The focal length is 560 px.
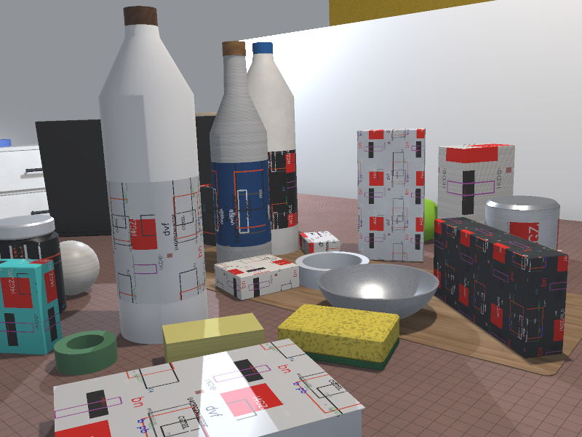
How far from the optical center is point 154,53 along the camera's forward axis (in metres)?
0.508

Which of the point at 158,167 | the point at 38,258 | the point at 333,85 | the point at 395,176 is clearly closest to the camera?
the point at 158,167

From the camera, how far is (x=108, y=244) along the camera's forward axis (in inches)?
37.70

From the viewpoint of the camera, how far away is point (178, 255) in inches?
20.79

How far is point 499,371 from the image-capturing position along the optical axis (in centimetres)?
45.7

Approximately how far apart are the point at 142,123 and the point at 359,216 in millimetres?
381

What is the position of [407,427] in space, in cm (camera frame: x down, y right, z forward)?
(14.2, 7.9, 38.3)

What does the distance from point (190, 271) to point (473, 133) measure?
0.772 meters

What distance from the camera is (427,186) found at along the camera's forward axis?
1206mm

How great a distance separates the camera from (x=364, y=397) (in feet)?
1.392

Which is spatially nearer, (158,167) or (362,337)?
(362,337)

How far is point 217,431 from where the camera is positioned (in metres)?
0.339

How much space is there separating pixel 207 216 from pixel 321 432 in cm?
59.9

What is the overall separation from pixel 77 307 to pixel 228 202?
221 mm

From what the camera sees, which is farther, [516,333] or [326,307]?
[326,307]

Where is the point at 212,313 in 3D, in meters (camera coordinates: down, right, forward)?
(0.104, -0.086, 0.612)

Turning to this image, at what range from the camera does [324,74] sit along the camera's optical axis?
134.2 cm
